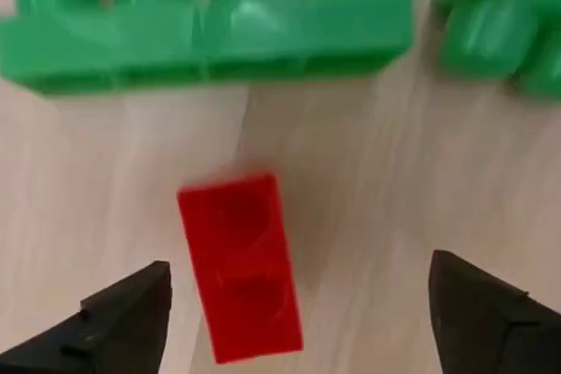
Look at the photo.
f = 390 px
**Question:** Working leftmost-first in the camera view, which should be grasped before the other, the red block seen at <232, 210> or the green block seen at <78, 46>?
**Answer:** the green block

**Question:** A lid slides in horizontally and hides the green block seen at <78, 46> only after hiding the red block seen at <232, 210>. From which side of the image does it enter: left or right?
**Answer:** right

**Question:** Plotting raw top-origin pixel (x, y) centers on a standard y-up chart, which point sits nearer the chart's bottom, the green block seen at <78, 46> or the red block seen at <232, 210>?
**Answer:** the green block

